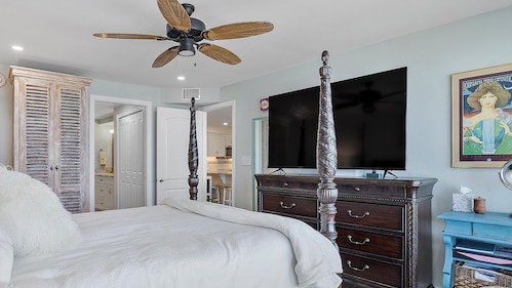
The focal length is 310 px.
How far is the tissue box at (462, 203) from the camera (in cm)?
249.2
